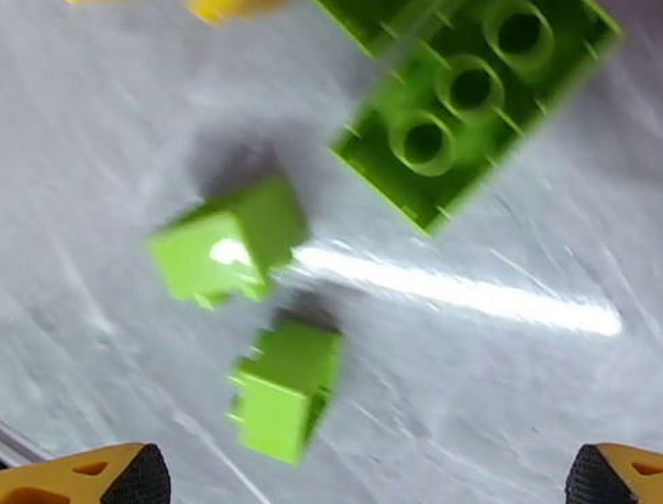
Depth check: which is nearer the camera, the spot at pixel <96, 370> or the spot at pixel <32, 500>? spot at pixel <32, 500>
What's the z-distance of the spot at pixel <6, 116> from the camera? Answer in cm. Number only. 19
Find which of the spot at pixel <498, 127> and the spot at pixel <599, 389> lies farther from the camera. spot at pixel <599, 389>
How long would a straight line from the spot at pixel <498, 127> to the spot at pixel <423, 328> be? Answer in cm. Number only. 7
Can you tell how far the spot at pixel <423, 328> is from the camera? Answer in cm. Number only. 17
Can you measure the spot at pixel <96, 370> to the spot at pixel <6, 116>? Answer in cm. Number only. 11
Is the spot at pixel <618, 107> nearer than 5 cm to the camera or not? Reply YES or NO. NO
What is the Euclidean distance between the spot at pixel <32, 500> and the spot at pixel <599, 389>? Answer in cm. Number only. 15
